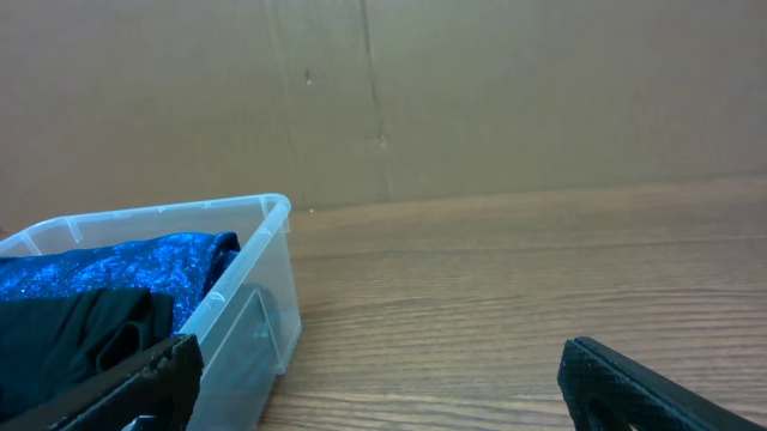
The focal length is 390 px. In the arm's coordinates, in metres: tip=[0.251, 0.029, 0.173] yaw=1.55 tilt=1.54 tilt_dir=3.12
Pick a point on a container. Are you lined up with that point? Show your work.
Container: at (243, 322)
Going straight down, the gripper lands: below the image
Error right in the image ≈ -0.112 m
Error up in the image ≈ 0.141 m
Image right, in the arm's axes = (cos(yaw), sin(yaw)) = (cos(1.55), sin(1.55)) = (0.021, 1.000)
Image up, in the arm's axes = (-sin(yaw), cos(yaw)) = (-1.000, 0.021)
Move = error right × image right + error up × image up = -0.112 × (0.021, 1.000) + 0.141 × (-1.000, 0.021) = (-0.143, -0.109) m
Goal = tip + move = (0.251, 0.029) + (-0.143, -0.109) = (0.108, -0.080) m
Length of the move = √((-0.143)² + (-0.109)²) = 0.180 m
Lined up (within 0.02 m)? 0.180 ≥ 0.02, so no
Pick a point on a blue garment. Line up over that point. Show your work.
Blue garment: at (174, 265)
Going straight down, the gripper lands: below the image
Error right in the image ≈ -0.169 m
Error up in the image ≈ 0.177 m
Image right, in the arm's axes = (cos(yaw), sin(yaw)) = (cos(1.55), sin(1.55)) = (0.021, 1.000)
Image up, in the arm's axes = (-sin(yaw), cos(yaw)) = (-1.000, 0.021)
Move = error right × image right + error up × image up = -0.169 × (0.021, 1.000) + 0.177 × (-1.000, 0.021) = (-0.181, -0.165) m
Goal = tip + move = (0.251, 0.029) + (-0.181, -0.165) = (0.070, -0.136) m
Length of the move = √((-0.181)² + (-0.165)²) = 0.245 m
Lined up already (within 0.02 m)? 0.245 ≥ 0.02, so no
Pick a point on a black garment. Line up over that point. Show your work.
Black garment: at (67, 335)
Going straight down, the gripper lands: below the image
Error right in the image ≈ -0.195 m
Error up in the image ≈ 0.100 m
Image right, in the arm's axes = (cos(yaw), sin(yaw)) = (cos(1.55), sin(1.55)) = (0.021, 1.000)
Image up, in the arm's axes = (-sin(yaw), cos(yaw)) = (-1.000, 0.021)
Move = error right × image right + error up × image up = -0.195 × (0.021, 1.000) + 0.100 × (-1.000, 0.021) = (-0.104, -0.193) m
Goal = tip + move = (0.251, 0.029) + (-0.104, -0.193) = (0.147, -0.164) m
Length of the move = √((-0.104)² + (-0.193)²) = 0.219 m
Lined up already (within 0.02 m)? 0.219 ≥ 0.02, so no
